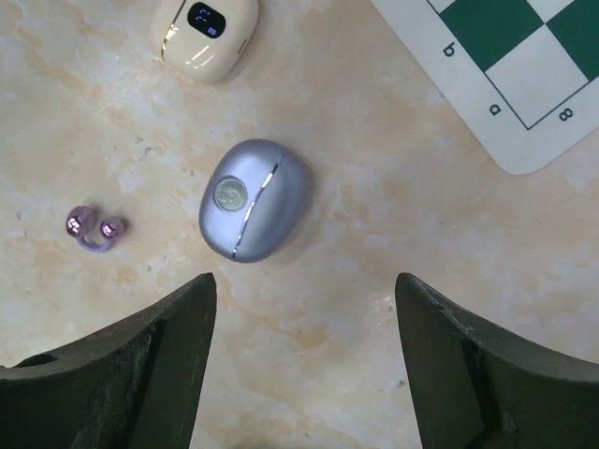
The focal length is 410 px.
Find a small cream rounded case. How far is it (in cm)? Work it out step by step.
Position in the image: (201, 30)
Edges: (151, 41), (248, 41)
Apparent size = 248 - 151 = 97 px
Physical size ≈ 4.7 cm
Depth = focal length × physical size / apparent size = 410 × 4.7 / 97 = 19.9 cm
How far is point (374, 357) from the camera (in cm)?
22.8
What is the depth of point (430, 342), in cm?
10.7
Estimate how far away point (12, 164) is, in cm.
23.1
